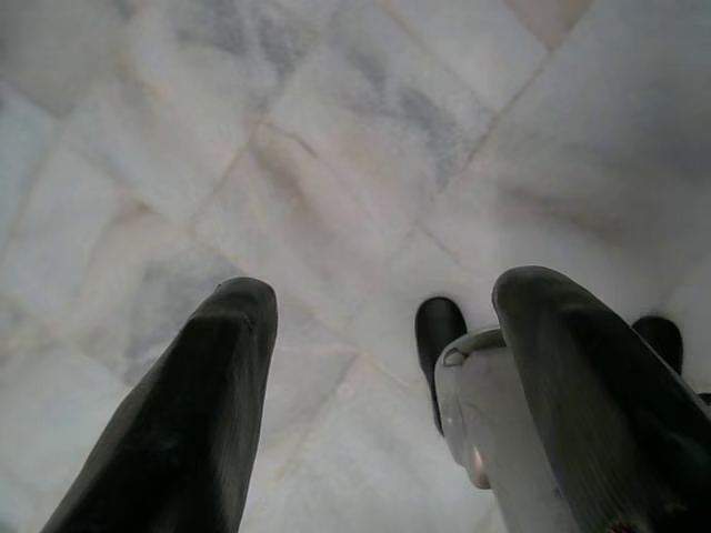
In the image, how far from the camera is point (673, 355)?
59.9 cm

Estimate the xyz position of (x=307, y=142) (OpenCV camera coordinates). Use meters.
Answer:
(-0.077, -0.177, 0.655)

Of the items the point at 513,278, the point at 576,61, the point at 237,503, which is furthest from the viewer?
the point at 576,61

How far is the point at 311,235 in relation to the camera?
654mm

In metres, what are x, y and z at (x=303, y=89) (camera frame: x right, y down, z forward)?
(-0.082, -0.255, 0.656)

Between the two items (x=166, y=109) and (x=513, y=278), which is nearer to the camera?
(x=513, y=278)

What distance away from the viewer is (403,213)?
25.17 inches

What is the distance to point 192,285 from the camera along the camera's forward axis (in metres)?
0.674

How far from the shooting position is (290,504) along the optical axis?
2.174 feet

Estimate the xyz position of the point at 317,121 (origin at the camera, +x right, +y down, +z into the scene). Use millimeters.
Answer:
(-62, -207, 653)

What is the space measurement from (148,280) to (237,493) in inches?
26.97

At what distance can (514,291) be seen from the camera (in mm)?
93

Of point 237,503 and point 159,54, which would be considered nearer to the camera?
point 237,503

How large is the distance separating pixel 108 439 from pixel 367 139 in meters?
0.624

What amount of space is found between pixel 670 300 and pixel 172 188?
72.0 centimetres

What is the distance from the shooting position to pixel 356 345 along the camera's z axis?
64.6cm

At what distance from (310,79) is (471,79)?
22.9 cm

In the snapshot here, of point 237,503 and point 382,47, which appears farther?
point 382,47

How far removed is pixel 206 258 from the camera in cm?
67.2

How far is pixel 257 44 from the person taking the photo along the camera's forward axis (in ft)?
2.179

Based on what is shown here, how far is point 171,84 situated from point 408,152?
14.67 inches

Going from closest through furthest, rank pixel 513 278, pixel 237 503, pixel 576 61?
pixel 237 503 < pixel 513 278 < pixel 576 61

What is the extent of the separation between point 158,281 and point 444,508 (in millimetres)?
532
